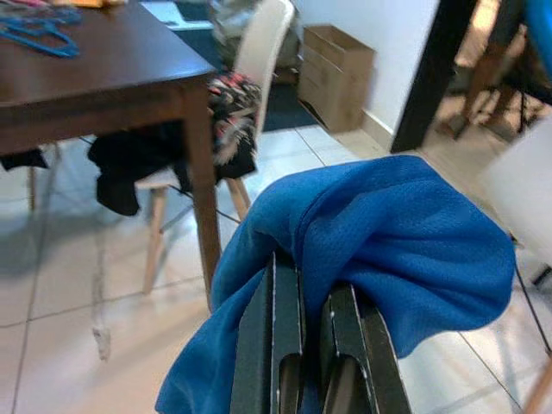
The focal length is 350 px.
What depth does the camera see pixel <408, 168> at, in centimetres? I'd say 9.2 cm.
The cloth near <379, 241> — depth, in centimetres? Approximately 8.9 cm.
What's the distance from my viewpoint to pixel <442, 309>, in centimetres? It's 9.1 cm away.
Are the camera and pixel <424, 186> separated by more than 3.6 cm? yes
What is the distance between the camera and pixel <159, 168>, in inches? 32.9 in from the camera.
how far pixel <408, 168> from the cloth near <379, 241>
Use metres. Roughly 0.021 m in a straight line.
